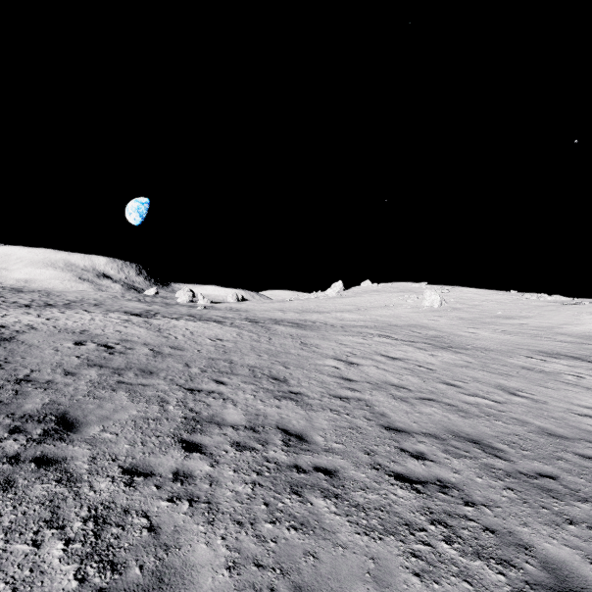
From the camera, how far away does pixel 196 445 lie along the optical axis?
18.1 feet

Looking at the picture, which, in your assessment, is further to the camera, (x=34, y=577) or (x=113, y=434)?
(x=113, y=434)

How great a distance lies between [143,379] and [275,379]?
3.94 m

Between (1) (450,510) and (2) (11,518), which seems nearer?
(2) (11,518)

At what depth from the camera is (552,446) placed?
23.0ft

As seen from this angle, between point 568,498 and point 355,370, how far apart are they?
8127mm

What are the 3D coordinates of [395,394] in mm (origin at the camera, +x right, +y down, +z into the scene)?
(3159, 3139, 9914)

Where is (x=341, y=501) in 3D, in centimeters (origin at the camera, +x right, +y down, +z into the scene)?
(63, 283, 434)

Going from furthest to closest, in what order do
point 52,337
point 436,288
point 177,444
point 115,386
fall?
point 436,288 > point 52,337 > point 115,386 > point 177,444

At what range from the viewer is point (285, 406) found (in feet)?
26.2

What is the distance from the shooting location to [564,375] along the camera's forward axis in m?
14.5

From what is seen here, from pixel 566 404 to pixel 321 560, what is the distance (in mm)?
11277

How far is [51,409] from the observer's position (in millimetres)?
6455

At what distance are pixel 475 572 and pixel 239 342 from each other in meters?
14.6

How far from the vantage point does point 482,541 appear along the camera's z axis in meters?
3.81

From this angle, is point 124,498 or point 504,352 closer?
point 124,498

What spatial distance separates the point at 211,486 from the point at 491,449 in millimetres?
5746

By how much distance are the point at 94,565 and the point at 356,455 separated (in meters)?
4.07

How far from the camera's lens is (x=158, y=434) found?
579cm

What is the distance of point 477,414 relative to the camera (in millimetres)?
8737

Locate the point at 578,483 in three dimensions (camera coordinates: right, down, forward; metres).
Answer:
(4.96, 3.30, 5.45)

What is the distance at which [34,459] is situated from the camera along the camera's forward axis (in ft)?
15.2

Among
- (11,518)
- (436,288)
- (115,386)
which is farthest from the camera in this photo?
(436,288)
